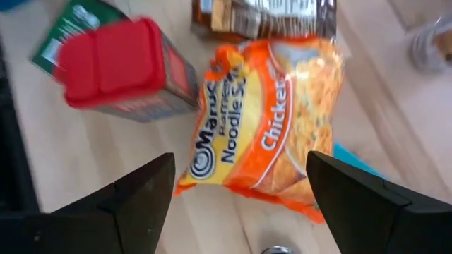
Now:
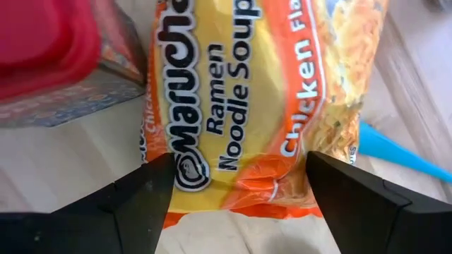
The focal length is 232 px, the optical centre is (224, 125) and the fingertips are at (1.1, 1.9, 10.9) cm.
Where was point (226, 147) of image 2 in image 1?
[227, 143]
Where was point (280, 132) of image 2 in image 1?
[260, 130]
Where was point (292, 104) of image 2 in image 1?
[269, 113]
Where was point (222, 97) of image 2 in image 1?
[224, 112]
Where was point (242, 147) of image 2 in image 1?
[237, 143]
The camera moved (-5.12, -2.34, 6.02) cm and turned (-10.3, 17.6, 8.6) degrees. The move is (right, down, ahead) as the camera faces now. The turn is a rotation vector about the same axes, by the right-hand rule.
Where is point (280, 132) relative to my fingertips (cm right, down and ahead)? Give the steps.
In image 1: (260, 130)
Lens distortion: small
Without the rotation = (260, 130) rotated by (10.3, -17.6, -8.6) degrees = (185, 88)
Parallax in x = 185 − 280 = -95 px
Pixels from centre = 185 − 224 = -39 px
Depth = (focal length × move right − pixels from centre × move ahead) ÷ parallax = (232 × (-5.12) − (-39) × 6.02) ÷ (-95) = (-1187.84 − (-234.78)) ÷ (-95) = -953.06 ÷ (-95) = 10.0 cm
Right of the camera = (x − centre x) × depth ÷ focal length = (280 − 224) × 10.0 ÷ 232 = 2.4 cm
Down from the camera = (y − centre y) × depth ÷ focal length = (132 − 125) × 10.0 ÷ 232 = 0.3 cm
Offset = (right, down, depth) − fingertips = (2.4, 0.3, 10.0) − (1.1, 1.9, 10.9) = (1.3, -1.6, -0.9) cm
Would the fingertips close on that exact spot? maybe
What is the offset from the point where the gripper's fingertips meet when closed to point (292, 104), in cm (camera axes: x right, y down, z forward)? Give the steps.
In image 1: (269, 113)
Lens distortion: small
Without the rotation = (269, 113) rotated by (10.3, -17.6, -8.6) degrees = (192, 69)
Parallax in x = 192 − 292 = -100 px
Pixels from centre = 192 − 224 = -32 px
Depth = (focal length × move right − pixels from centre × move ahead) ÷ parallax = (232 × (-5.12) − (-32) × 6.02) ÷ (-100) = (-1187.84 − (-192.64)) ÷ (-100) = -995.2 ÷ (-100) = 10.0 cm
Right of the camera = (x − centre x) × depth ÷ focal length = (292 − 224) × 10.0 ÷ 232 = 2.9 cm
Down from the camera = (y − centre y) × depth ÷ focal length = (104 − 125) × 10.0 ÷ 232 = -0.9 cm
Offset = (right, down, depth) − fingertips = (2.9, -0.9, 10.0) − (1.1, 1.9, 10.9) = (1.8, -2.8, -0.9) cm
Would the fingertips close on that exact spot? no
